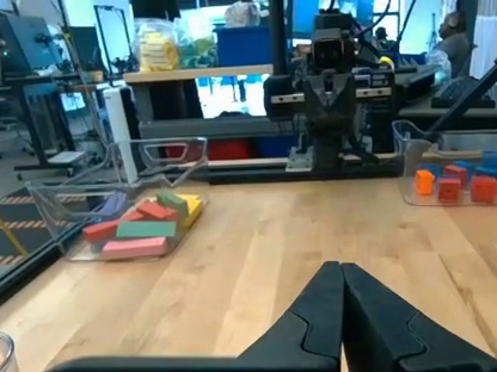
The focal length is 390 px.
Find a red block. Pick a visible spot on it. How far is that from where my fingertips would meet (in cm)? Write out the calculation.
Where the fingertips would meet: pixel (341, 286), depth ≈ 11.0 cm
Red block: pixel (152, 210), depth ≈ 53.7 cm
Forward = object depth − fingertip depth = 53.7 − 11.0 = 42.7 cm
Right of the fingertips ≈ -22.3 cm
Down from the fingertips ≈ -3.0 cm
Total distance = √(forward² + right² + down²) = √(42.7² + (-22.3)² + (-3.0)²) = 48.3 cm
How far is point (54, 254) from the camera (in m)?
0.51
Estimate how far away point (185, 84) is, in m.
2.72
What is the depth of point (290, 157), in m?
0.81
